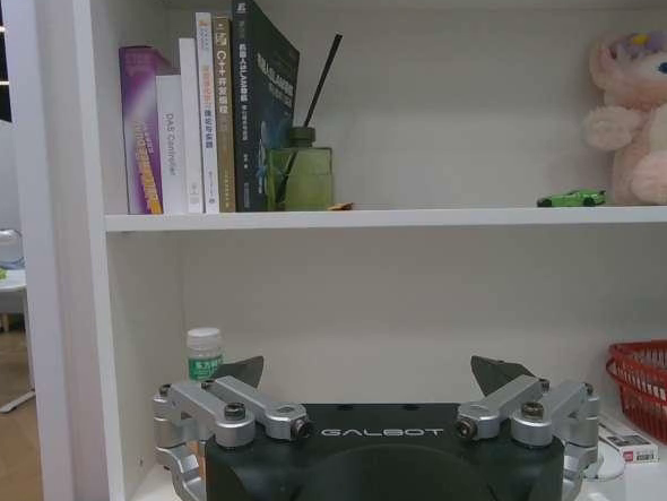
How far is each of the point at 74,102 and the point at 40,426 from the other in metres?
0.529

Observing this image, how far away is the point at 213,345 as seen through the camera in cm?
53.2

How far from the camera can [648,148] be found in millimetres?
615

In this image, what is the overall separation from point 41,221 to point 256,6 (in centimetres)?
49.0

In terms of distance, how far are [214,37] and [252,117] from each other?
0.100 m

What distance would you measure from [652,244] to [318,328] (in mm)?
581

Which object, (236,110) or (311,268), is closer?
(236,110)

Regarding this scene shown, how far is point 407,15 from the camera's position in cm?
70.5

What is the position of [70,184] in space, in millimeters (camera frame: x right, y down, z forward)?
(-426, -106, 735)

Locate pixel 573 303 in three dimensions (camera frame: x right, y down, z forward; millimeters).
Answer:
(408, 90, 739)

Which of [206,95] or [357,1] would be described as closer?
[206,95]

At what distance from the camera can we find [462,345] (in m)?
0.744

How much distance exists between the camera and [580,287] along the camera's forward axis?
2.420 ft

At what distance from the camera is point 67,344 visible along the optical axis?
751mm

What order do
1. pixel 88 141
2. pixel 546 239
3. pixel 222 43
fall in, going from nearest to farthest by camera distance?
pixel 88 141
pixel 222 43
pixel 546 239

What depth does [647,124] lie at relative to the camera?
0.624 meters

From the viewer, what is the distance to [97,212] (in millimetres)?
493

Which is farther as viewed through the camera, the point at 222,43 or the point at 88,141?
the point at 222,43

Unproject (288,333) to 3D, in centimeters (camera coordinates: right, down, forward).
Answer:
(-7.4, 13.8, 74.3)

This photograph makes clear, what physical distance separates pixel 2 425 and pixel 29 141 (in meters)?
2.333

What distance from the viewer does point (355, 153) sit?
0.724 meters

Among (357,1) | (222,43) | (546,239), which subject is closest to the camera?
(222,43)

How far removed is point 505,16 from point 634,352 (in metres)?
0.596
